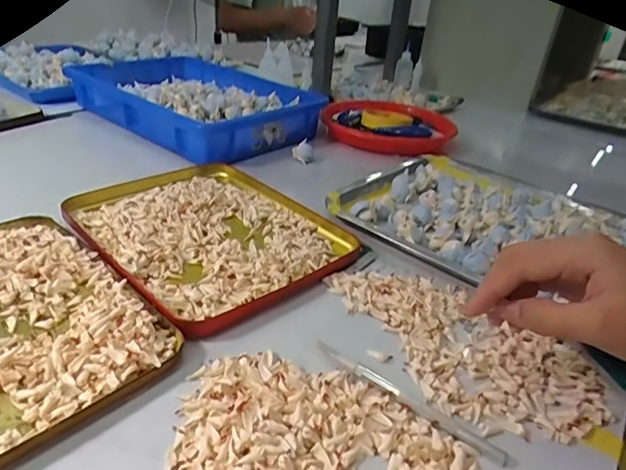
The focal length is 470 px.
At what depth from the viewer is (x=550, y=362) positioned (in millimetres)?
344

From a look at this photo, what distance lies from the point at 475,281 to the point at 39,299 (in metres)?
0.35

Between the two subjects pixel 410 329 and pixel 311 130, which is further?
pixel 311 130

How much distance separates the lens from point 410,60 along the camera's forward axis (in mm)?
1072

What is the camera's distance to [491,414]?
299 millimetres

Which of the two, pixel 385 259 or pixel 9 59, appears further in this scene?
pixel 9 59

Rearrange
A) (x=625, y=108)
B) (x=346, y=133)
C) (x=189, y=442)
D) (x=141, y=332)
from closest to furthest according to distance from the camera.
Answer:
(x=189, y=442)
(x=141, y=332)
(x=346, y=133)
(x=625, y=108)

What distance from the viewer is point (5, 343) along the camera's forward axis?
0.31 metres

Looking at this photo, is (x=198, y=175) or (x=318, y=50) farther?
(x=318, y=50)

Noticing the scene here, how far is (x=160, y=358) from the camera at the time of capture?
0.30 m

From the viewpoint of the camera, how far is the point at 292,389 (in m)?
0.29

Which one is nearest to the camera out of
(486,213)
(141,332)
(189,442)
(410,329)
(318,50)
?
(189,442)

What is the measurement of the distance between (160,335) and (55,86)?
65.3 cm

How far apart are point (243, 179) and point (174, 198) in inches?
3.68

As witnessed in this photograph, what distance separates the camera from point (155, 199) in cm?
49.9

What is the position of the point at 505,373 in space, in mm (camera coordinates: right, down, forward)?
(136, 98, 329)

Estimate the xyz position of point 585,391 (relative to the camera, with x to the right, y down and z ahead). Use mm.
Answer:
(188, 108, 320)

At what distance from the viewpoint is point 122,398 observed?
28.1 cm

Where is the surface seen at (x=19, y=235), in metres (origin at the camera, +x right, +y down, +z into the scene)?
(-0.253, 0.001, 0.402)

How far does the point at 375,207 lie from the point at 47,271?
1.020 ft

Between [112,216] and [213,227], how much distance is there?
3.99 inches

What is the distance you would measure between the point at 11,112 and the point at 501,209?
2.260ft

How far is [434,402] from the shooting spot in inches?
11.99
